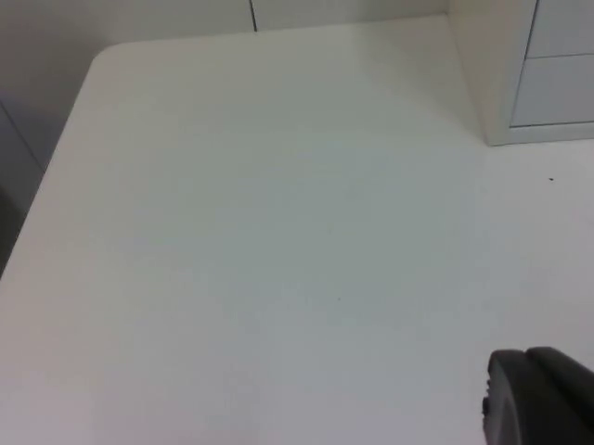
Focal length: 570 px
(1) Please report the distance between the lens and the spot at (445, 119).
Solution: ~60.9 centimetres.
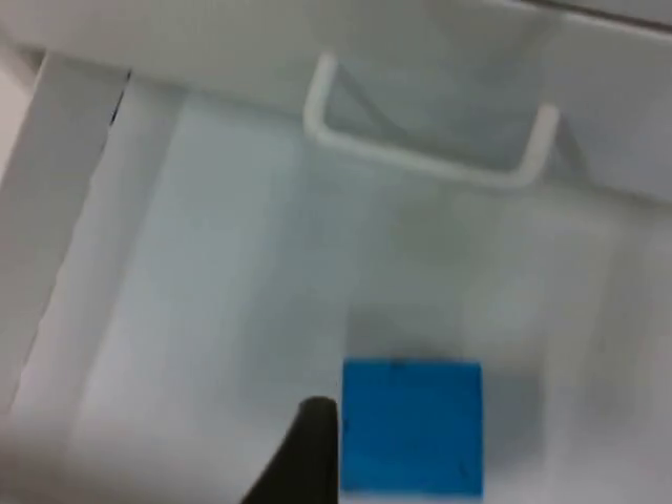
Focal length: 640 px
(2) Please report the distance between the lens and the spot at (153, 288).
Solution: ~31.4 centimetres.
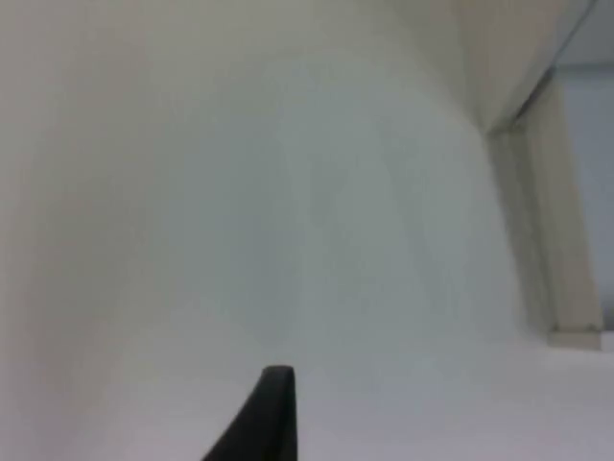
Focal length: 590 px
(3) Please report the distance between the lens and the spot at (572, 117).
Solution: ~42.1 centimetres.
